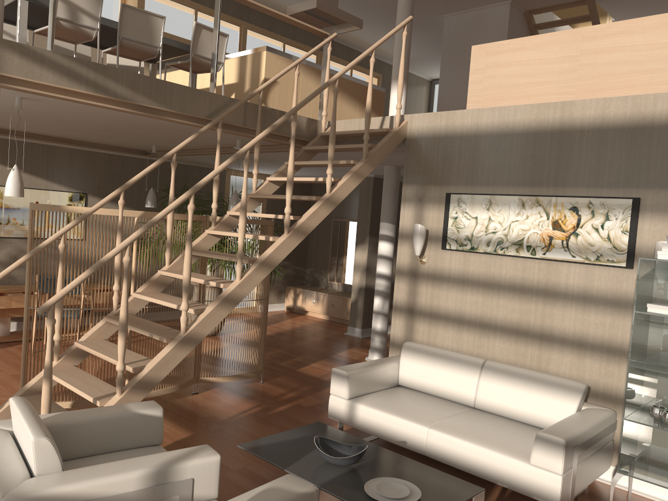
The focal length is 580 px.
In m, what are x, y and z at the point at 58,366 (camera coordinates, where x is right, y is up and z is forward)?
(-1.95, -0.82, 4.08)

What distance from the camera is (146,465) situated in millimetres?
2463

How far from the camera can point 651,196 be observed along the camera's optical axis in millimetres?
3908

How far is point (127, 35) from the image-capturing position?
5330 mm

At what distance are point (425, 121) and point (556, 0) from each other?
15.5 feet

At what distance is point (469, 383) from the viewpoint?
427cm

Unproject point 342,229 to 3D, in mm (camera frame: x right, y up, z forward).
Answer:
(156, 364, 10258)

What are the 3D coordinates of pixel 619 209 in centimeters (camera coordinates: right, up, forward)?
(199, 29, 403)

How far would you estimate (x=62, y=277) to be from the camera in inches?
160

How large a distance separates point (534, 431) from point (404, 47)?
11.1 ft

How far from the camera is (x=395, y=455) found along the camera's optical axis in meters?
3.48

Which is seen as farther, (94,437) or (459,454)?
(459,454)

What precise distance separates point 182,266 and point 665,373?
3.50m

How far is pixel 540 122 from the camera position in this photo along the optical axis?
14.6 ft

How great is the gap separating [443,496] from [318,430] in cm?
105

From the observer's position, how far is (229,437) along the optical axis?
435 cm

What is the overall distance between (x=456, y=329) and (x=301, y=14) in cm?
490

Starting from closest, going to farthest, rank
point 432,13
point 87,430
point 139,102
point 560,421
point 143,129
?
point 87,430, point 560,421, point 139,102, point 143,129, point 432,13

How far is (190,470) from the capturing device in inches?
100

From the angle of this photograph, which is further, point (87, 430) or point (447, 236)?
point (447, 236)

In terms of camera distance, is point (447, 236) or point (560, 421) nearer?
point (560, 421)

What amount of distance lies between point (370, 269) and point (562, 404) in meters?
4.93

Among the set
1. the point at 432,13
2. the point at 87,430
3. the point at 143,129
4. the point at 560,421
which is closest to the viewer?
the point at 87,430
